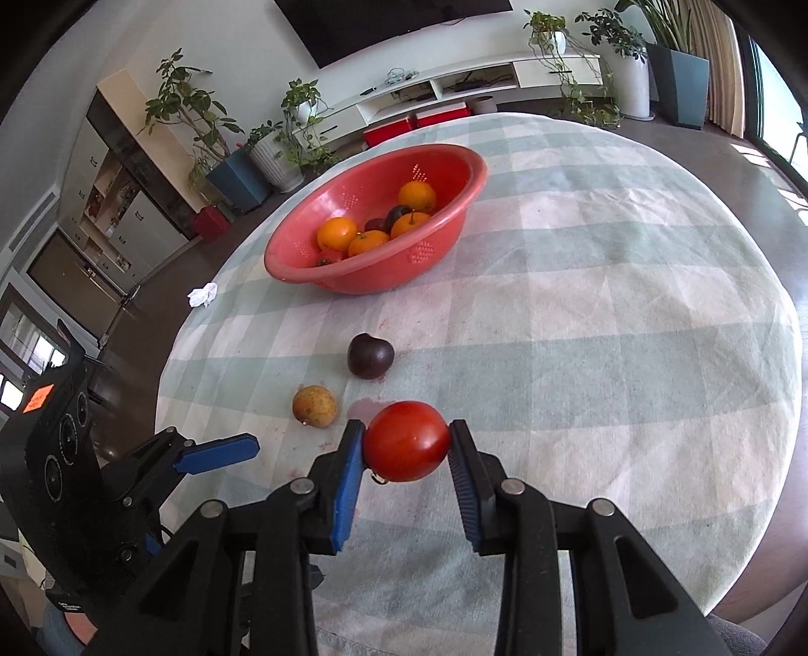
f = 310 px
the depth move for the dark purple fruit at (371, 356) to reach the red tomato at (405, 442), relative to the camera, is closer
Against the red tomato at (405, 442), in depth from the camera, the yellow-brown round fruit at (312, 404) is farther.
